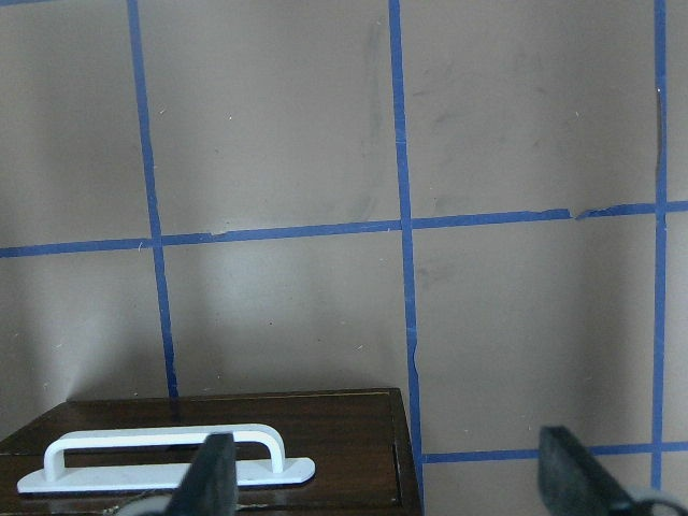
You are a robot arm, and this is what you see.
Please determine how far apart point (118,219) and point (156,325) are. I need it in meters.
Approx. 0.110 meters
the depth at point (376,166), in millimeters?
Approx. 472 millimeters
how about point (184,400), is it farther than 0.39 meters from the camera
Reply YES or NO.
YES
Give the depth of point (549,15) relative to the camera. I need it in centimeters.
Approx. 45.1 centimeters
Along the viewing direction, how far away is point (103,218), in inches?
Approx. 19.2 inches
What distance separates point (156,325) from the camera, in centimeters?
Approx. 49.9 centimeters
